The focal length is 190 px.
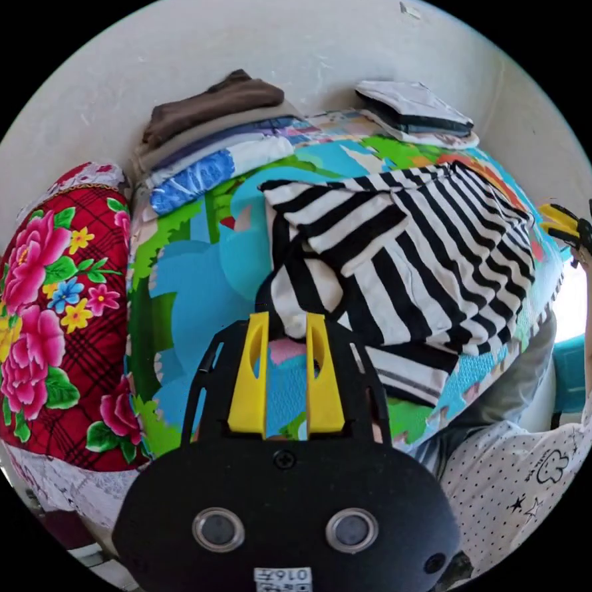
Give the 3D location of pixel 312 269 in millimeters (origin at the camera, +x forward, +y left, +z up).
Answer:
(326, -28, 47)

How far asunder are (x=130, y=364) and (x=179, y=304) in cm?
17.8

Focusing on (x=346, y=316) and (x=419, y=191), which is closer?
(x=346, y=316)

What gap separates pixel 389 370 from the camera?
0.804 ft

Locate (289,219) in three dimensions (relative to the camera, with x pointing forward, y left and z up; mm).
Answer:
(330, 11, 141)

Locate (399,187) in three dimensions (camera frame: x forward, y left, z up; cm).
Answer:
(38.0, -25.3, 26.8)

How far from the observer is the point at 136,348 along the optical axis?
296 mm

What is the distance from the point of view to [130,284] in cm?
36.2

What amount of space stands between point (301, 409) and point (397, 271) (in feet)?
0.904

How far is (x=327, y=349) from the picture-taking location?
3.53 inches

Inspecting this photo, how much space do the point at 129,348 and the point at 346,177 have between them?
25.54 inches

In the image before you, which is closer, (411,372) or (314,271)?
(411,372)

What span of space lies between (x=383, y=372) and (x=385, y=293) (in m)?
0.125

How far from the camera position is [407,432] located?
0.217 metres

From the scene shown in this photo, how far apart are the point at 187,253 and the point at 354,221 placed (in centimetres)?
36.1

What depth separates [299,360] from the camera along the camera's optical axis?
0.905 feet

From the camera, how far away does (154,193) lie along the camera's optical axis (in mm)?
375

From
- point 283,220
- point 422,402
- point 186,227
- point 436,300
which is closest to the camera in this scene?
point 422,402

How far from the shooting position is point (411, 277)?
0.295 metres

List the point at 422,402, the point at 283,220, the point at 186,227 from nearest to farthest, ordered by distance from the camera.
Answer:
the point at 422,402, the point at 283,220, the point at 186,227

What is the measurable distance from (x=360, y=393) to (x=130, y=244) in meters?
0.666

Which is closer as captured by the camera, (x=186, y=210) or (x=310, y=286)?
(x=310, y=286)

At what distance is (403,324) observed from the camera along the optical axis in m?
0.261
